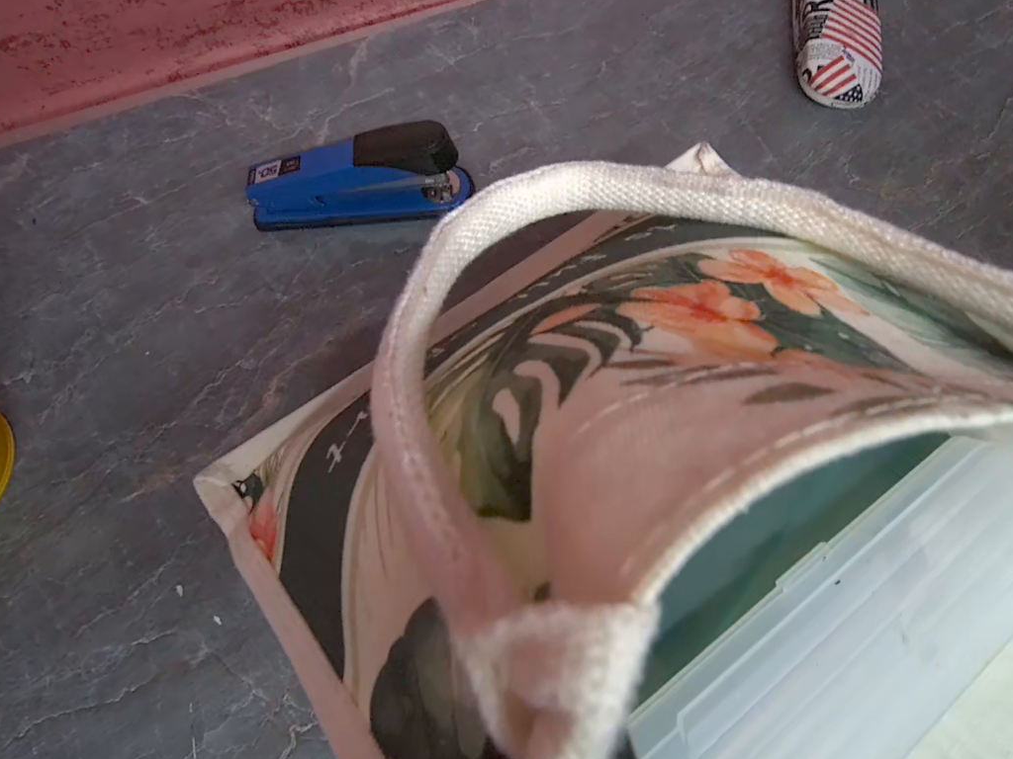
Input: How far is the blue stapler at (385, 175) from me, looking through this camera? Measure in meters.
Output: I'd estimate 0.452m.
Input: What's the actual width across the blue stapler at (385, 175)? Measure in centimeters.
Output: I'd say 5.8cm.
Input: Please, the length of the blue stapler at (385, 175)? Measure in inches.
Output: Estimated 5.7in.
